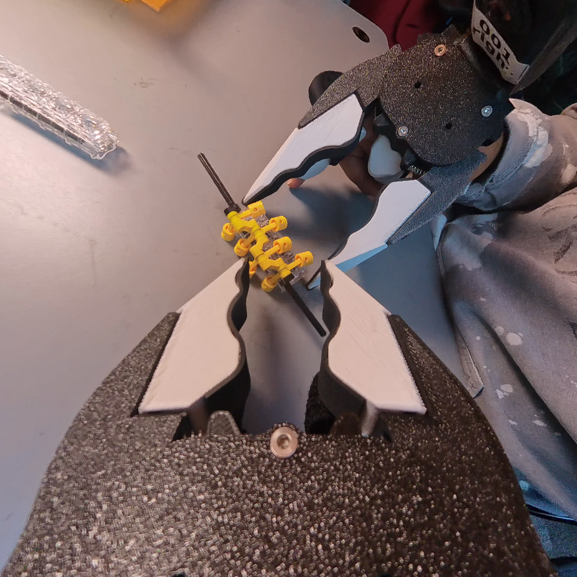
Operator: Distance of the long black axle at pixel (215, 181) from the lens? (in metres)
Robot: 0.179
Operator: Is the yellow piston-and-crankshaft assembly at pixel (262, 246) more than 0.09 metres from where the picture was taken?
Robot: yes
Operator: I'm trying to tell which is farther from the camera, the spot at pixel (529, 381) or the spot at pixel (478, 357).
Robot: spot at pixel (478, 357)
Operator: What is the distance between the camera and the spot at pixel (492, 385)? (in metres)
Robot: 0.205
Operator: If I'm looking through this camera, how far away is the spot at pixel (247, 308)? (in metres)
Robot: 0.169
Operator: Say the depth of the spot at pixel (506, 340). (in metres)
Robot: 0.194
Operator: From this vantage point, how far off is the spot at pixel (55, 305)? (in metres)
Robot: 0.128
